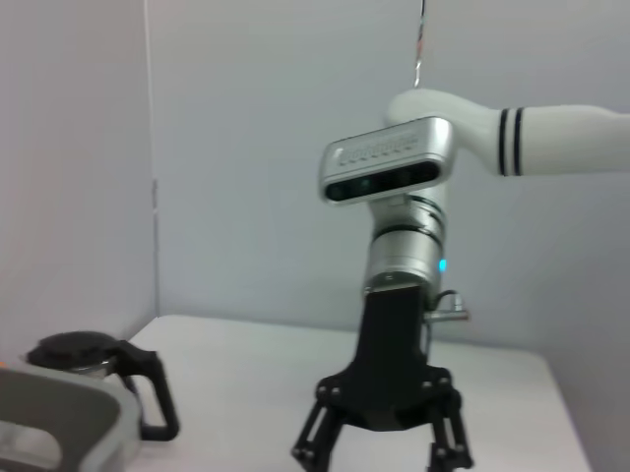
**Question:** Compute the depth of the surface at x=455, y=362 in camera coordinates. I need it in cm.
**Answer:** 82.8 cm, roughly.

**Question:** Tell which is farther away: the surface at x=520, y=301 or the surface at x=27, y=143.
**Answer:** The surface at x=520, y=301 is deeper.

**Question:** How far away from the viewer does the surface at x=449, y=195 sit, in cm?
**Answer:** Close to 85.6 cm.

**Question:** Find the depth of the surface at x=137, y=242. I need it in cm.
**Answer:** About 88.6 cm.

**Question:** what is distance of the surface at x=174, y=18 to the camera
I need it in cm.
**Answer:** It's roughly 85.7 cm from the lens.

